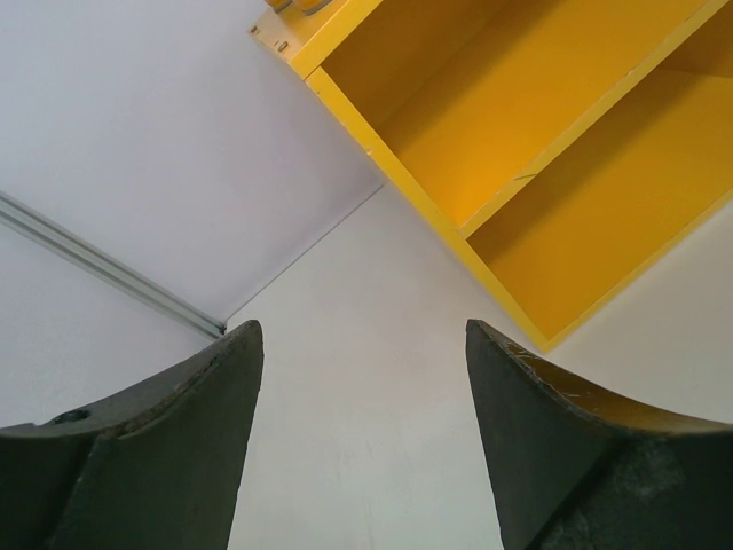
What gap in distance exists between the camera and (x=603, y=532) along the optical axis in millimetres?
69

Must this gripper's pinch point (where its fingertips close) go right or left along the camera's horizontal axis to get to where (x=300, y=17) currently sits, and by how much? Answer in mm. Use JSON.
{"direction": "left", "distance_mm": 41}

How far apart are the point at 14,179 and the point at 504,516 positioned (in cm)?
85.2

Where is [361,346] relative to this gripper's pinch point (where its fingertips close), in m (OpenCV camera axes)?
(-0.010, 0.078, 0.458)

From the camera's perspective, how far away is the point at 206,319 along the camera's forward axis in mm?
925

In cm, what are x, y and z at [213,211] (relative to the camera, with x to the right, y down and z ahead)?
(-27.9, -11.5, 79.4)

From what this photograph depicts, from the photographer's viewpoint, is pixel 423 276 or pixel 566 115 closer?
pixel 566 115

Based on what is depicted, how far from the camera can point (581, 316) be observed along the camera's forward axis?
0.420m

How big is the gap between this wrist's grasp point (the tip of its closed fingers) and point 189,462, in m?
0.073

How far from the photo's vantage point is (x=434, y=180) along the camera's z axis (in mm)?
370

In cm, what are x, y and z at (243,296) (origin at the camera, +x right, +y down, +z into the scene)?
(-26.1, 4.2, 91.8)

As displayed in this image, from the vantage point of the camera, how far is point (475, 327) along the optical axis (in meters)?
0.139

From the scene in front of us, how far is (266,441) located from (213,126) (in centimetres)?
49.1

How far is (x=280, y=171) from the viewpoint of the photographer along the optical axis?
30.68 inches

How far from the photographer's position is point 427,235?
0.649m

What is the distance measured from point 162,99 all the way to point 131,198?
0.181 m

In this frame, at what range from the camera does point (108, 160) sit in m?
0.704

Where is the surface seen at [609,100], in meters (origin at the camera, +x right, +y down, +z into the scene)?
(0.165, -0.121, 0.303)

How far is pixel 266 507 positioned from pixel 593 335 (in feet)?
1.421

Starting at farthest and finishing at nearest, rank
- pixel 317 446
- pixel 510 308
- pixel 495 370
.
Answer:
pixel 317 446 → pixel 510 308 → pixel 495 370

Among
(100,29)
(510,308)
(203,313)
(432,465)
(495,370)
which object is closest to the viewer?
(495,370)

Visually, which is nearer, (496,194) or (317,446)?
(496,194)

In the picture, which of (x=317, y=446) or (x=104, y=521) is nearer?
(x=104, y=521)

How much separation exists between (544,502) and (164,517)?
0.230ft

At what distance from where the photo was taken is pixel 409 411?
496 millimetres

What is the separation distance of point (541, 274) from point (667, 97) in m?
0.250

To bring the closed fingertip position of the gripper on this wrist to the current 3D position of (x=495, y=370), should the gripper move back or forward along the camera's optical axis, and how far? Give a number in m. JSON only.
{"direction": "back", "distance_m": 0.034}
